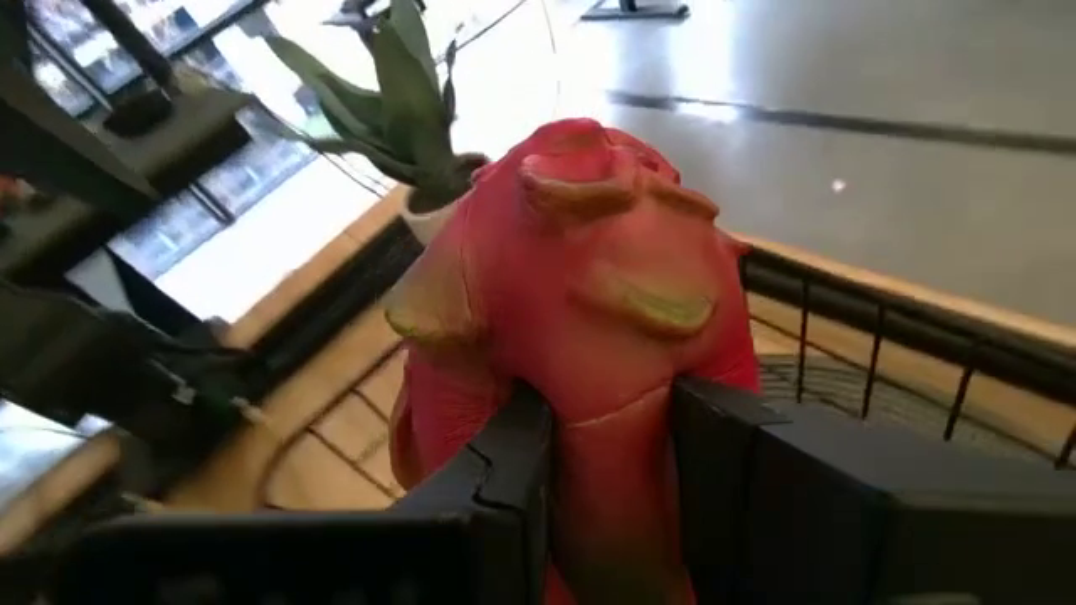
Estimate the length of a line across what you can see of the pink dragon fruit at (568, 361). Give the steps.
Physical span ≈ 6.9 cm
Edge pixels: (409, 361), (755, 361)
Apparent span = 755 - 409 = 346 px
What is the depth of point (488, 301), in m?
0.100
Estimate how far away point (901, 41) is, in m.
2.113
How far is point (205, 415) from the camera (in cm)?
47.7
